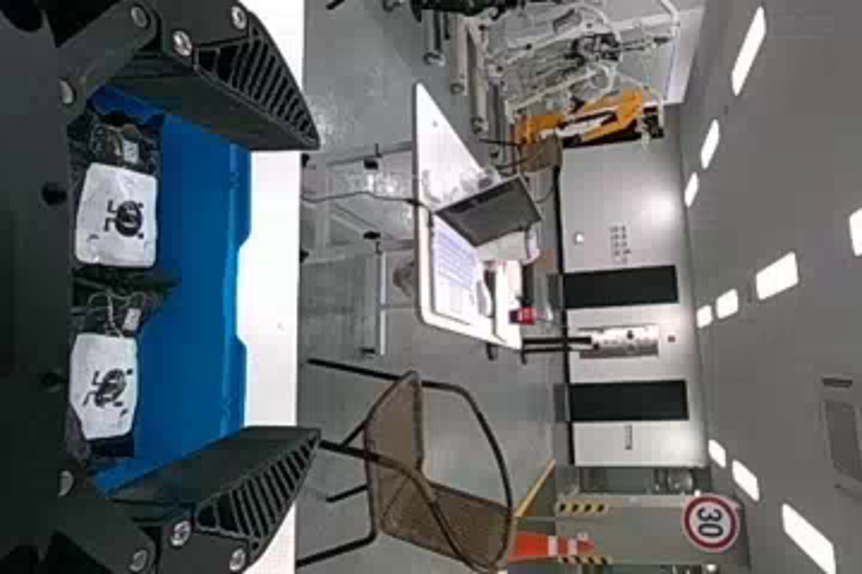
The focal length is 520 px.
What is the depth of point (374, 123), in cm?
272.4
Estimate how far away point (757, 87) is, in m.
5.204
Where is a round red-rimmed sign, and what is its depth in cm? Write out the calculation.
Location: (712, 524)
Endpoints: (683, 523), (738, 523)
Size in pixels = 738 - 683 = 55 px
Actual size ≈ 45.8 cm
Depth = focal length * actual size / size in pixels = 520 * 45.8 / 55 = 433.0 cm
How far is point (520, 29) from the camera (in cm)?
513.7
